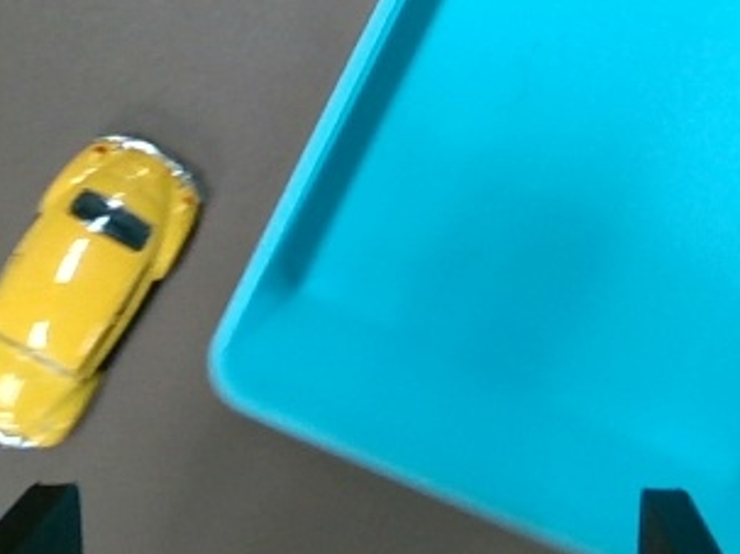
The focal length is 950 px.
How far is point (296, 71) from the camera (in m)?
0.327
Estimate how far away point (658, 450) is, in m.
0.349
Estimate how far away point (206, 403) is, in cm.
33.3
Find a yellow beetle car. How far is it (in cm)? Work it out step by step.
Pixel: (15, 377)
Edge pixels: (13, 256), (126, 329)
Size in pixels = √((126 - 13)² + (329 - 256)²) = 135 px
True size ≈ 4.2 cm
Depth = focal length × true size / size in pixels = 950 × 4.2 / 135 = 29.6 cm
